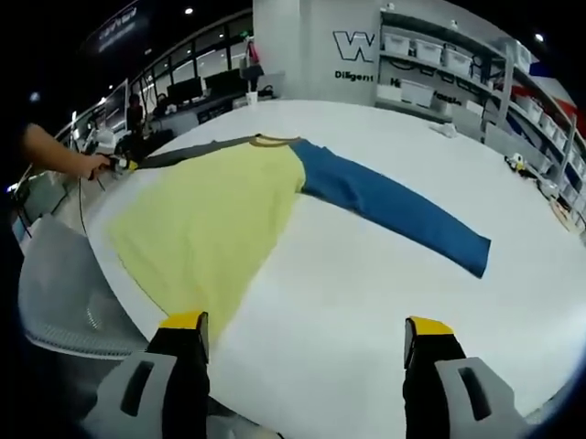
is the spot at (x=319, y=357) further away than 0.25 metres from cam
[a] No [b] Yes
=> a
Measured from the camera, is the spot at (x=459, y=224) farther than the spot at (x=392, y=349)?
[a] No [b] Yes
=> b
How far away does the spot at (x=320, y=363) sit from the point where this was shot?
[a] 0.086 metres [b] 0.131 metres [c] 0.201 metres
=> b
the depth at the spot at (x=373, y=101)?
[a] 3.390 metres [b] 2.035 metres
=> b
